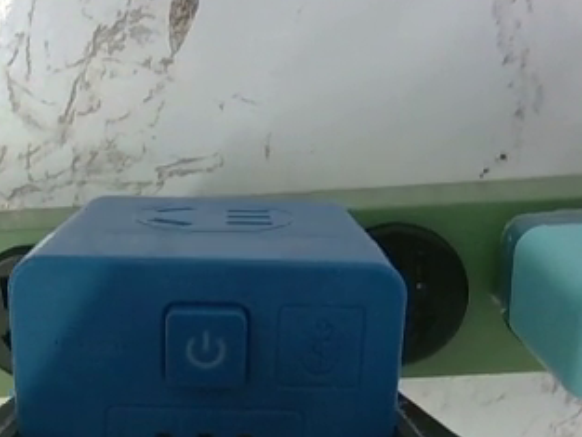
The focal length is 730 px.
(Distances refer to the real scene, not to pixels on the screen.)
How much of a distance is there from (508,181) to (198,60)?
9.0 centimetres

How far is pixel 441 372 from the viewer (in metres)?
0.189

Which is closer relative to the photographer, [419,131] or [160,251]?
[160,251]

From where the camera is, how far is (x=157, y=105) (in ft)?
0.654

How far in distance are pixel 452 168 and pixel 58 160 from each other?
0.358 ft

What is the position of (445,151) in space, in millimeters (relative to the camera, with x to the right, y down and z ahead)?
(41, -18, 206)

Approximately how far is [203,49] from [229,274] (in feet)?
0.355

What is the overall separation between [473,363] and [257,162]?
0.078m

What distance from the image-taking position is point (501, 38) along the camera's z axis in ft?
0.660

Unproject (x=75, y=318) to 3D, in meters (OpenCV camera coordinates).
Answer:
(-0.031, 0.015, 0.103)

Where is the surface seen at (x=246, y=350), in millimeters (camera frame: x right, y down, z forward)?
(-7, 19, 105)

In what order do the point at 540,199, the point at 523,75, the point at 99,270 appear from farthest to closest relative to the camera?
the point at 523,75
the point at 540,199
the point at 99,270

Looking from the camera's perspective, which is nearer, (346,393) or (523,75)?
(346,393)

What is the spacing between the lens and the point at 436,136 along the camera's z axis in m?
0.205

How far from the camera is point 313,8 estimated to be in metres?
0.197

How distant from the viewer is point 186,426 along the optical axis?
0.353 feet

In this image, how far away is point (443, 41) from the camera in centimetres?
20.1

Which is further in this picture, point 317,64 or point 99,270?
point 317,64

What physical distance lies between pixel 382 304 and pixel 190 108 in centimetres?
11.0

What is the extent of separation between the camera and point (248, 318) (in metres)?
0.105

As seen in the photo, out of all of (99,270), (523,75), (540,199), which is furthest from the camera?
(523,75)

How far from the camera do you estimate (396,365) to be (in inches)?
4.29

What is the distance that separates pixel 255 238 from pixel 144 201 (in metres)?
0.037
